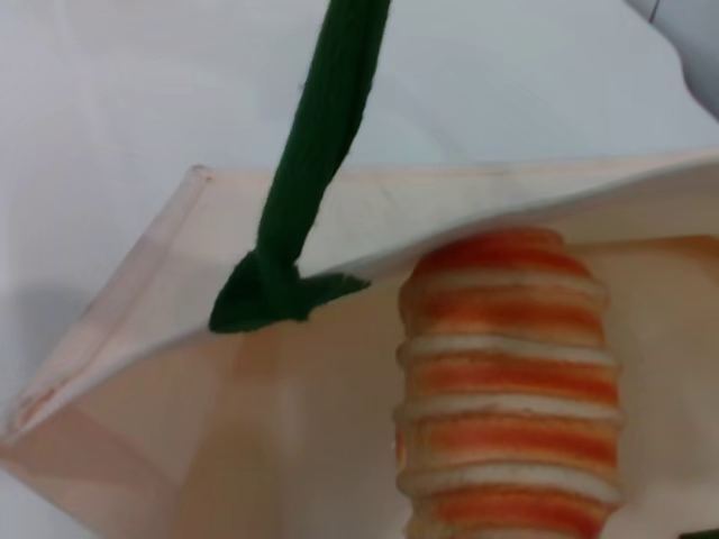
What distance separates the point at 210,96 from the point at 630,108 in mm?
284

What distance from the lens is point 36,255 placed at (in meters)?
0.397

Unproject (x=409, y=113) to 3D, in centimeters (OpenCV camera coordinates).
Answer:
(2.8, -10.6, 45.8)

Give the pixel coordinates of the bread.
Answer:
(511,393)

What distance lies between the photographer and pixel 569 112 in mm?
453

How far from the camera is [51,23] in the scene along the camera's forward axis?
53.0 centimetres

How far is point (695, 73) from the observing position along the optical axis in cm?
49.1

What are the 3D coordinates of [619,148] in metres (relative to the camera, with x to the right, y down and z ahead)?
(0.159, -0.077, 0.432)

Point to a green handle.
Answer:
[320,147]

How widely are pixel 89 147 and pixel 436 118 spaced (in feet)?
0.750

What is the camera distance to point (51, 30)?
524 millimetres

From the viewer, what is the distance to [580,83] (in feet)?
1.541

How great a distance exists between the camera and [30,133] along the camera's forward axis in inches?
18.03

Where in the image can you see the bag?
(147, 338)

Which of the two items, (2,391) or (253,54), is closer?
(2,391)

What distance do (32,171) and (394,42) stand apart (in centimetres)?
26.5

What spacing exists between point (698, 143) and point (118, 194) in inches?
14.34

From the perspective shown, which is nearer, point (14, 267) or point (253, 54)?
point (14, 267)

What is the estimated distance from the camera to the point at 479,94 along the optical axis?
0.466 m

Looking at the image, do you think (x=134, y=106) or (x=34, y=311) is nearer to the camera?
(x=34, y=311)
